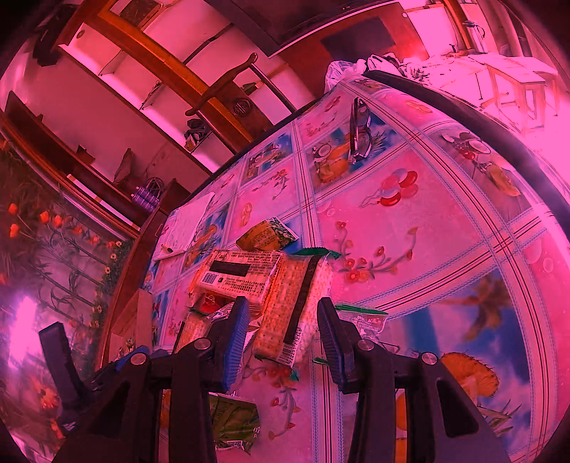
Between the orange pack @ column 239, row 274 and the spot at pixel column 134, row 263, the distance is 1343 mm.
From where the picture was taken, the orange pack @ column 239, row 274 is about 220 mm away.
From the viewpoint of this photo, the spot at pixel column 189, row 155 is 1312 mm away.
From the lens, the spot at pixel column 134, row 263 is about 1194 mm away.
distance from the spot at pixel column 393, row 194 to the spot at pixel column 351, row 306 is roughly 108 mm
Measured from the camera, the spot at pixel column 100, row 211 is 1105 mm away.
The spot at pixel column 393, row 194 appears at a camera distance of 177 mm.
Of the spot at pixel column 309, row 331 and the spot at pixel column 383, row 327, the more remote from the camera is the spot at pixel column 309, row 331.
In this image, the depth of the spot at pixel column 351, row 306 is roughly 147 mm.
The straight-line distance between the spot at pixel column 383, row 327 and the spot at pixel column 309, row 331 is 56 mm.
